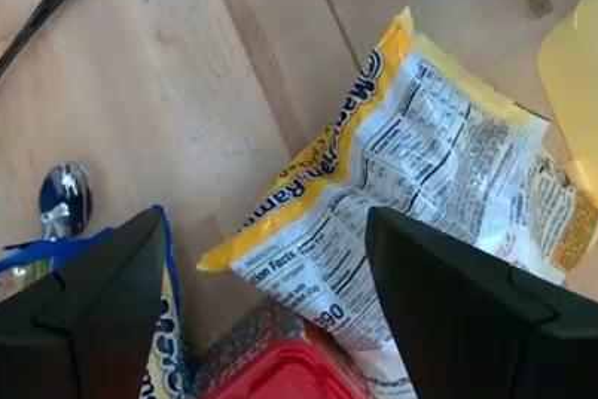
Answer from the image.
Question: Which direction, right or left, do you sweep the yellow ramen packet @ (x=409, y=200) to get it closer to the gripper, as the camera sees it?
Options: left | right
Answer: left

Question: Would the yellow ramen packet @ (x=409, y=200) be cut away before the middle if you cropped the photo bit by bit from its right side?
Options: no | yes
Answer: yes

